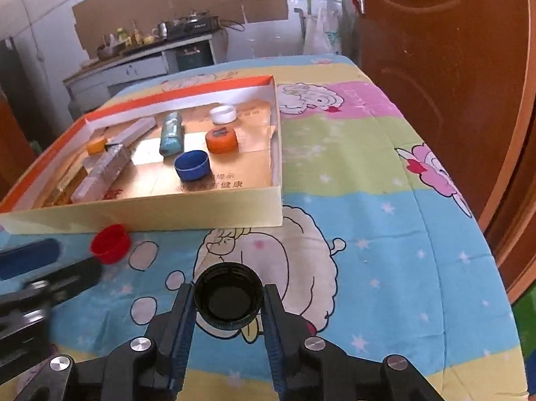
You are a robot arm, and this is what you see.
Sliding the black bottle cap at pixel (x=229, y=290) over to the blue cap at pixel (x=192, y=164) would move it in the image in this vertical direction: up.
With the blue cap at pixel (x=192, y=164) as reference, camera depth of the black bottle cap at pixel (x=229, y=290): closer.
